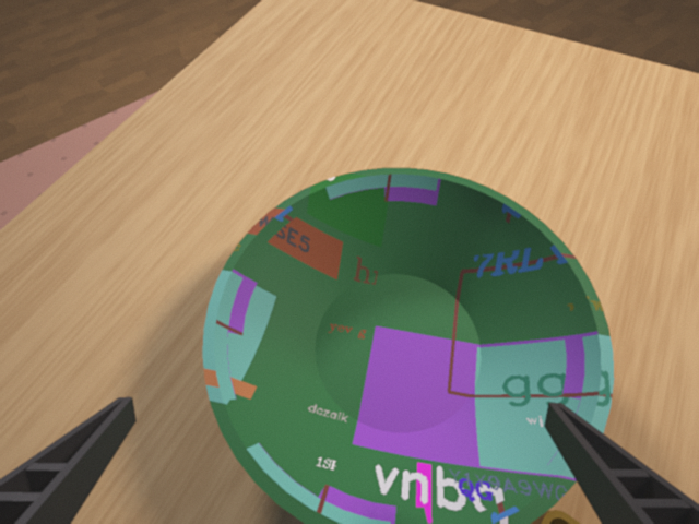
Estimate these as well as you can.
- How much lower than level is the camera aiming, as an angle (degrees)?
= 59
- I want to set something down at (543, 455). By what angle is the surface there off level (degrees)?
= 46
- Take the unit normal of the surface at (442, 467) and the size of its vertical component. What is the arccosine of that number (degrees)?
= 42
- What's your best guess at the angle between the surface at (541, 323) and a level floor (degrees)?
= 43
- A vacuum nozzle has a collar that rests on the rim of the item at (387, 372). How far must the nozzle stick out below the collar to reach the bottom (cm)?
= 3.4
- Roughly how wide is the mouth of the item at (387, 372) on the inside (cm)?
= 14.8
